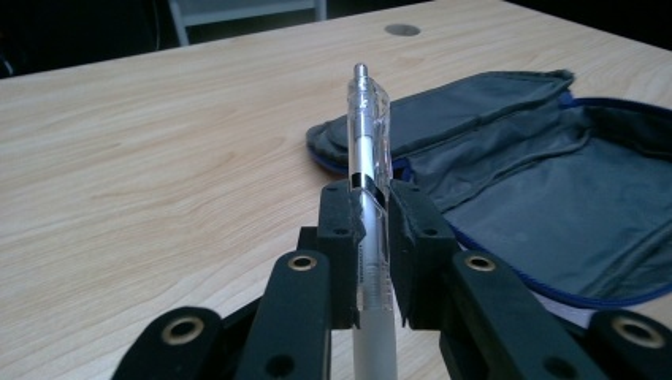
Question: hey which is further back, the case at 538,182 or the pen at 368,119
Answer: The case.

Question: So how far away from us is point 639,179 in this picture? Give it in cm. Roughly is fine.
Answer: 24 cm.

Question: How far would I have to move to get from the pen at 368,119 to the case at 538,182 in a straight line? Give it in cm. Roughly is fine.
Answer: 17 cm.

Question: From the camera's point of view, how much farther is point 587,206 than point 282,265? Give it in cm. Roughly is fine.
Answer: 15 cm.

